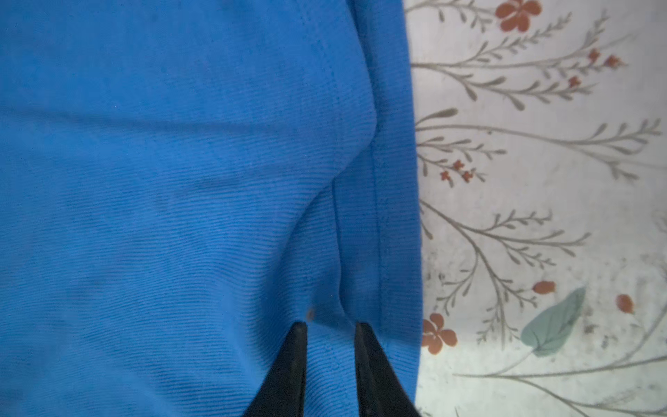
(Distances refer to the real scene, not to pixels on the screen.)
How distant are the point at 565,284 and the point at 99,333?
21.2cm

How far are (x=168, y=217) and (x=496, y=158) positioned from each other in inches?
5.53

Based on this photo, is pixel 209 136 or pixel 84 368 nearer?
pixel 209 136

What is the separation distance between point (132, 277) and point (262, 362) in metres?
0.07

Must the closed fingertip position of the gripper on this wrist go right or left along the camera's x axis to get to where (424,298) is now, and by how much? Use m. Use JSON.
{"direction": "right", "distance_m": 0.043}

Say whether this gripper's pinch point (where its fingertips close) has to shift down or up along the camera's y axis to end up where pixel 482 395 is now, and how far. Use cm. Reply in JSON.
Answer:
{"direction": "down", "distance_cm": 3.2}

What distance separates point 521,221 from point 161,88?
15.8cm

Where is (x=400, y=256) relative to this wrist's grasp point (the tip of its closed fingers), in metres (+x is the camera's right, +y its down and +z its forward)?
(0.031, -0.028, 0.008)

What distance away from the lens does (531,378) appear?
0.10 metres

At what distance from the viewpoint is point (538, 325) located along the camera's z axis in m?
0.10

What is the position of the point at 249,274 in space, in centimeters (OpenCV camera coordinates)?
(-3.4, 2.8, 9.8)

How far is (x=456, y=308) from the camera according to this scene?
0.10 meters

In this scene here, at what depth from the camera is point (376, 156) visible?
0.327 feet

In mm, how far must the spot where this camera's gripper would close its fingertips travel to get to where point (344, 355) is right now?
23

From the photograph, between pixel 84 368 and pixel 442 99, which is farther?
pixel 84 368

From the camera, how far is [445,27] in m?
0.09

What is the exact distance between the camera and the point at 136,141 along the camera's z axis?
0.321 feet

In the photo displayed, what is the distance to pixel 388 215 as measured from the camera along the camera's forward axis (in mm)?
102

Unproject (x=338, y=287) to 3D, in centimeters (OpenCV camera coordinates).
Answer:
(0.3, 3.6, 10.7)

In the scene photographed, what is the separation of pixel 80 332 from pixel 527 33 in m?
0.23

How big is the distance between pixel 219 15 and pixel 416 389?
0.17 metres

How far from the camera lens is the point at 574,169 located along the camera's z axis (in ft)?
0.30

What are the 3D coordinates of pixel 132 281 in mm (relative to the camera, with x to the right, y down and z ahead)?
(-92, 34, 108)

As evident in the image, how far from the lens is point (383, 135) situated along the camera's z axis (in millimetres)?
98
